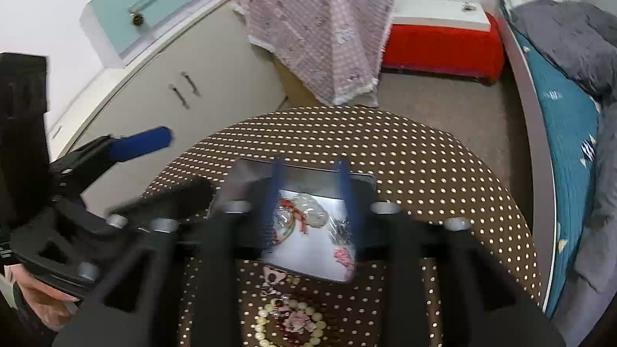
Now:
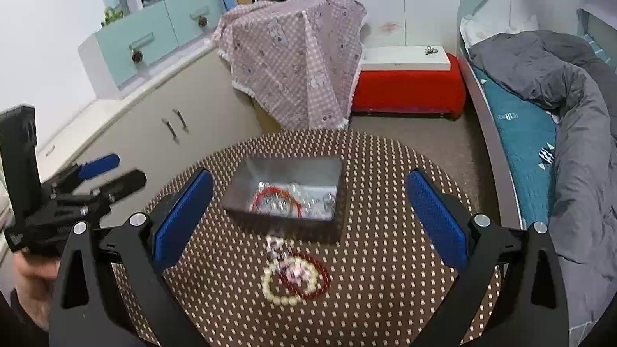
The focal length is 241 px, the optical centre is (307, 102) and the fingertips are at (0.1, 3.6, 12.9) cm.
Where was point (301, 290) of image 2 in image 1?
[301, 342]
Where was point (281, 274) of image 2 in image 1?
[278, 321]
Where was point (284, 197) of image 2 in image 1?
[284, 206]
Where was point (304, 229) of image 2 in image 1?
[311, 278]
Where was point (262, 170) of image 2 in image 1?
[259, 173]
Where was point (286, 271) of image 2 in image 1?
[285, 320]
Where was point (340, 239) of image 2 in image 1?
[358, 285]
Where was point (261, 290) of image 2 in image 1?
[254, 333]
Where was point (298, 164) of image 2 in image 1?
[302, 172]
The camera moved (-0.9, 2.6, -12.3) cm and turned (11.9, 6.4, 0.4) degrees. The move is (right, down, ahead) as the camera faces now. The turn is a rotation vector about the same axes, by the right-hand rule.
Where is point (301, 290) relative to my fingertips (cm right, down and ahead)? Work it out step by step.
In image 1: (301, 342)
Lens distortion: too large to triangulate
Depth ≈ 21.0 cm
Right of the camera ≈ -0.7 cm
Down from the camera ≈ 21.1 cm
From the fingertips = (right, down, depth) - fingertips = (-0.7, 21.1, 21.0) - (0.1, 3.6, 12.9) = (-0.8, 17.5, 8.1) cm
Between the fingers? no
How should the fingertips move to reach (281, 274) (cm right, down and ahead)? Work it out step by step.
In image 1: (278, 321)
Lens distortion: too large to triangulate
Depth ≈ 22.7 cm
Right of the camera ≈ -3.1 cm
Down from the camera ≈ 20.0 cm
From the fingertips = (right, down, depth) - fingertips = (-3.1, 20.0, 22.7) - (0.1, 3.6, 12.9) = (-3.2, 16.4, 9.8) cm
Between the fingers? no
